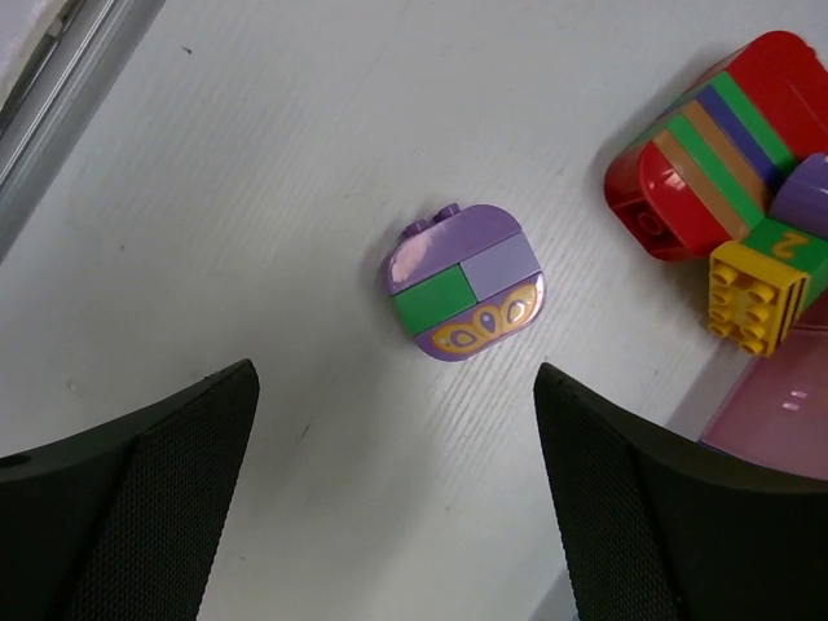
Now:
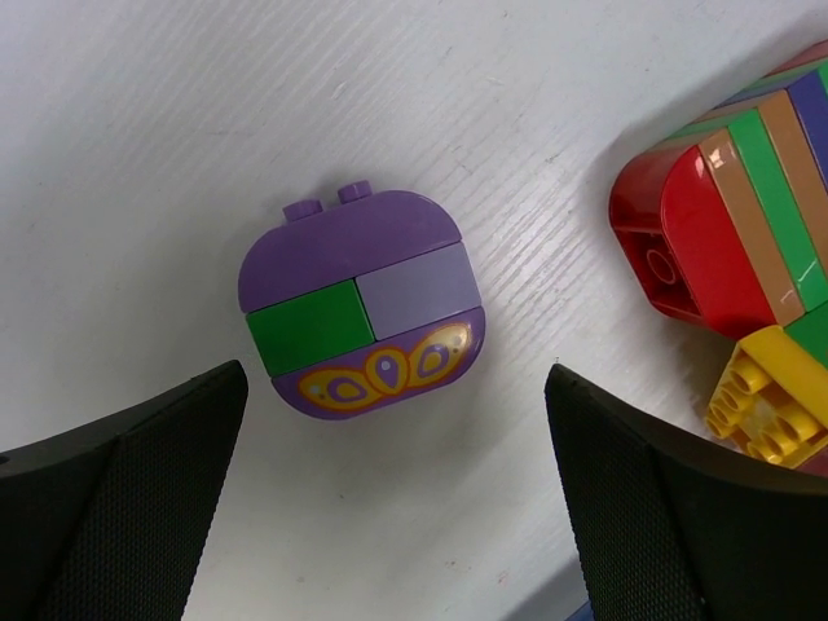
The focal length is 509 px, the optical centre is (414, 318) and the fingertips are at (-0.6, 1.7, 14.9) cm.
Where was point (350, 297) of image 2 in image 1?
[458, 276]
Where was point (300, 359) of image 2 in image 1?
[430, 321]
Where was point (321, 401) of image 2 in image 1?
[448, 348]
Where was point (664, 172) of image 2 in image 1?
[635, 162]
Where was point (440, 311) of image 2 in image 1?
[515, 277]
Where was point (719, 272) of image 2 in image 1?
[688, 216]
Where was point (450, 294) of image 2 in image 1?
[520, 265]
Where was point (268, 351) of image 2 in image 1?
[408, 319]
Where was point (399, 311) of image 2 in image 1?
[489, 281]
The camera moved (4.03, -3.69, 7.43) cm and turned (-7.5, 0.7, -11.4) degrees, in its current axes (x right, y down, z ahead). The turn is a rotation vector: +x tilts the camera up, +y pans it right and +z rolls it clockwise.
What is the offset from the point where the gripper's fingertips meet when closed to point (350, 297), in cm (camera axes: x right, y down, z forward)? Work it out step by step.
Same point in image 1: (458, 276)
Lens distortion: small
Without the rotation = (458, 276) rotated by (7.5, -0.7, 11.4) degrees = (467, 217)
Parallax in x = 467 - 350 = 117 px
Pixels from centre = 467 - 414 = 53 px
Depth = (focal length · move right - pixels from centre · move ahead) / parallax = (509 · 4.03 - 53 · 7.43) / 117 = (2051.27 - 393.79) / 117 = 1657.48 / 117 = 14.2 cm
Right of the camera = (x - centre x) · depth / focal length = (350 - 414) · 14.2 / 509 = -1.8 cm
Down from the camera = (y - centre y) · depth / focal length = (297 - 318) · 14.2 / 509 = -0.6 cm
Offset = (right, down, depth) - fingertips = (-1.8, -0.6, 14.2) - (-0.6, 1.7, 14.9) = (-1.2, -2.3, -0.7) cm
Would closing now pinch that exact spot? no
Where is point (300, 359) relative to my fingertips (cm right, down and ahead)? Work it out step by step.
Same point in image 1: (430, 321)
Lens distortion: small
Without the rotation = (430, 321) rotated by (7.5, -0.7, 11.4) degrees = (430, 257)
Parallax in x = 430 - 300 = 130 px
Pixels from centre = 430 - 414 = 16 px
Depth = (focal length · move right - pixels from centre · move ahead) / parallax = (509 · 4.03 - 16 · 7.43) / 130 = (2051.27 - 118.88) / 130 = 1932.39 / 130 = 14.9 cm
Right of the camera = (x - centre x) · depth / focal length = (300 - 414) · 14.9 / 509 = -3.3 cm
Down from the camera = (y - centre y) · depth / focal length = (359 - 318) · 14.9 / 509 = 1.2 cm
Offset = (right, down, depth) - fingertips = (-3.3, 1.2, 14.9) - (-0.6, 1.7, 14.9) = (-2.7, -0.5, 0.0) cm
Would closing now pinch that exact spot? maybe
